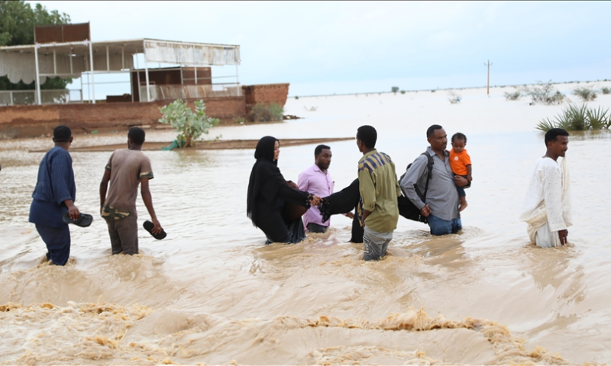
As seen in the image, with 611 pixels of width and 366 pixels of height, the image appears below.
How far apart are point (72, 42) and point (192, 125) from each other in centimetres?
1403

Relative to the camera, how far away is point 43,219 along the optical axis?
613 centimetres

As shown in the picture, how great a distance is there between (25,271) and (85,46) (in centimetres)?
2998

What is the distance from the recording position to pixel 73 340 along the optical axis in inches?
172

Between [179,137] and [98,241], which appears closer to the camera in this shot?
[98,241]

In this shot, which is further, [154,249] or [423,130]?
[423,130]

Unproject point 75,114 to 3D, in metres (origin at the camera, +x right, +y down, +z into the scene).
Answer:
(-12.39, -3.68, 31.48)

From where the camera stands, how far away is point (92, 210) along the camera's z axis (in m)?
10.4

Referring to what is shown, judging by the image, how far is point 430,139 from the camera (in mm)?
6816

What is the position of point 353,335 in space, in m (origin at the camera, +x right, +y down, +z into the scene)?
(0.34, 1.08, 4.15)

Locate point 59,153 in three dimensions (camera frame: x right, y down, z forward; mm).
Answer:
(-2582, -308, 6133)

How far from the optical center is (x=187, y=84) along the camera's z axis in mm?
37562

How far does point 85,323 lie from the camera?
4777 millimetres

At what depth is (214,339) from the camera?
4.23 metres

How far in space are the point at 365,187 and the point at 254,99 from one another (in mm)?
34430

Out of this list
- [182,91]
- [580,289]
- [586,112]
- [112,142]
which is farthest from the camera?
[182,91]

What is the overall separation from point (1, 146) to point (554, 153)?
83.8 ft

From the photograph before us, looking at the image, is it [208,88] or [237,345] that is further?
[208,88]

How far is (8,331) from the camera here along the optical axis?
4.59 meters

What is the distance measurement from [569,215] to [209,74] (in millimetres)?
35570

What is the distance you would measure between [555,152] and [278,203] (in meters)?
3.08

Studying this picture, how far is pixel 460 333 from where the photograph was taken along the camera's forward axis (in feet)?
13.1

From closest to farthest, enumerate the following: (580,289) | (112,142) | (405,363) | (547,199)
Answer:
(405,363) → (580,289) → (547,199) → (112,142)
